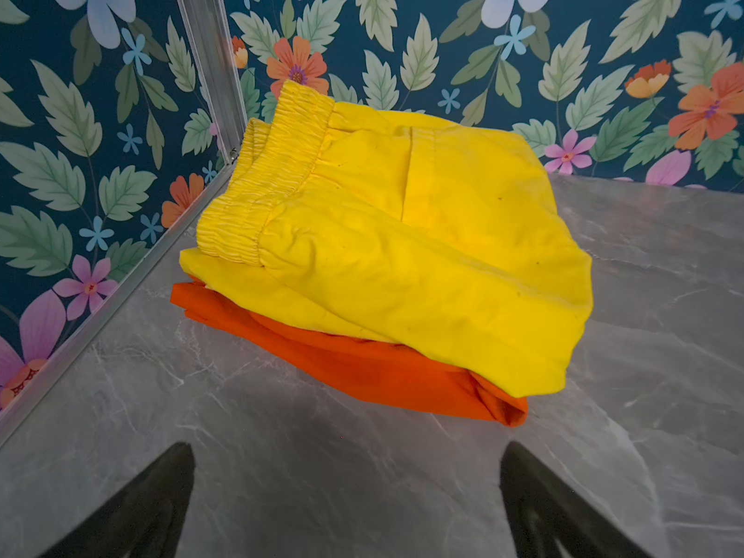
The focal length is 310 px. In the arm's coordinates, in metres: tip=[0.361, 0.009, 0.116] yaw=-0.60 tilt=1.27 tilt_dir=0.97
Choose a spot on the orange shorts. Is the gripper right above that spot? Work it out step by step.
Orange shorts: pixel (355, 368)
Going straight down, the gripper lands at: (344, 533)
Error right in the picture ≈ 0.007 m
Error up in the picture ≈ 0.079 m
Picture right, in the arm's axes = (cos(yaw), sin(yaw)) = (cos(-0.60), sin(-0.60)) = (0.825, -0.565)
Picture up, in the arm's axes = (-sin(yaw), cos(yaw)) = (0.565, 0.825)
Move = error right * picture right + error up * picture up = 0.007 * (0.825, -0.565) + 0.079 * (0.565, 0.825) = (0.050, 0.061) m
Goal = tip + move = (0.361, 0.009) + (0.050, 0.061) = (0.411, 0.070) m
Length of the move = sqrt(0.050^2 + 0.061^2) = 0.079 m
Lined up (within 0.02 m)? 0.079 >= 0.02, so no
